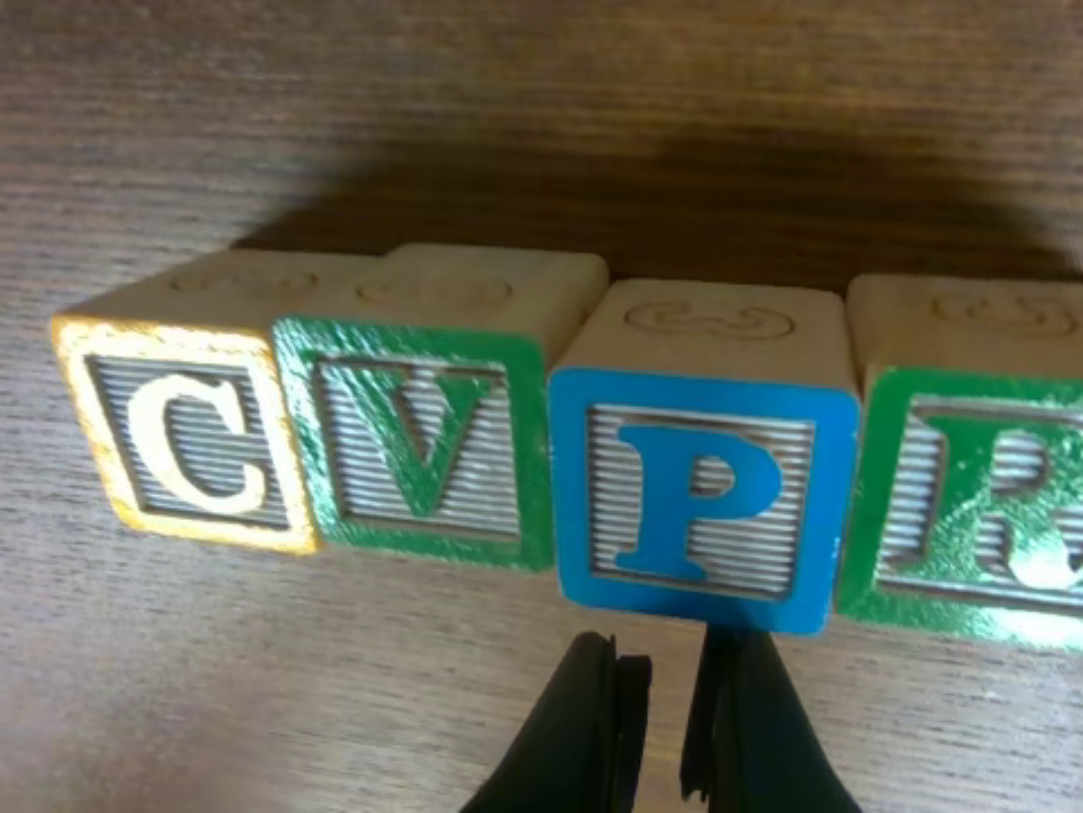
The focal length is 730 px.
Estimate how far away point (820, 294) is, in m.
0.090
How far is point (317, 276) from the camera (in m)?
0.091
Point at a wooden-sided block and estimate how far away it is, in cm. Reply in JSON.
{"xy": [420, 348], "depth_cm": 7.4}
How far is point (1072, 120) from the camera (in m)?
0.080
